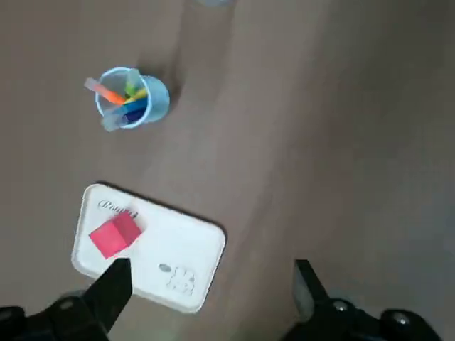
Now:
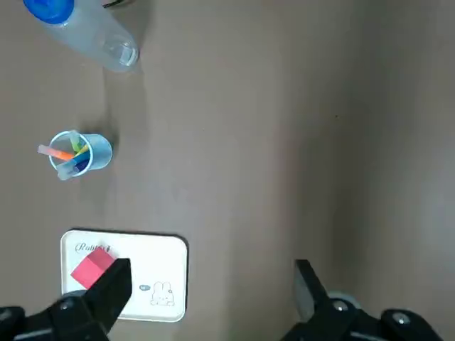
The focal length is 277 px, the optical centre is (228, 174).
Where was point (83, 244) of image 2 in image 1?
[108, 203]
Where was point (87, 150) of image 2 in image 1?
[143, 98]
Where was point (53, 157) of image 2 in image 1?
[100, 96]
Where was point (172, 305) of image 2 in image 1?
[190, 295]
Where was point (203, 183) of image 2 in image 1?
[267, 174]
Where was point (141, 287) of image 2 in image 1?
[161, 266]
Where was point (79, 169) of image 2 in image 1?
[129, 119]
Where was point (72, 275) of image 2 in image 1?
[90, 235]
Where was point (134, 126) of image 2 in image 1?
[204, 81]
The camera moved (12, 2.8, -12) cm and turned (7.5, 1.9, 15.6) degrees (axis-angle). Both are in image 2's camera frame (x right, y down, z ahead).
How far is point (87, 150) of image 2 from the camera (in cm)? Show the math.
Same point in image 1: (143, 98)
Lens distortion: small
Without the rotation = (143, 98) rotated by (-7.5, -1.9, -15.6) degrees = (123, 161)
Disparity in x = 123 - 87 = 36 px
Pixels from centre = 123 - 228 = -105 px
Depth = (focal length * move right - pixels from centre * move ahead) / disparity = (277 * 12 - (-105) * (-12)) / 36 = (3324 - 1260) / 36 = 2064 / 36 = 57.3 cm
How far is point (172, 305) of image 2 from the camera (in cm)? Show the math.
Same point in image 1: (190, 295)
Lens distortion: small
Without the rotation = (190, 295) rotated by (-7.5, -1.9, -15.6) degrees = (219, 349)
Disparity in x = 219 - 172 = 47 px
Pixels from centre = 219 - 228 = -9 px
Depth = (focal length * move right - pixels from centre * move ahead) / disparity = (277 * 12 - (-9) * (-12)) / 47 = (3324 - 108) / 47 = 3216 / 47 = 68.4 cm
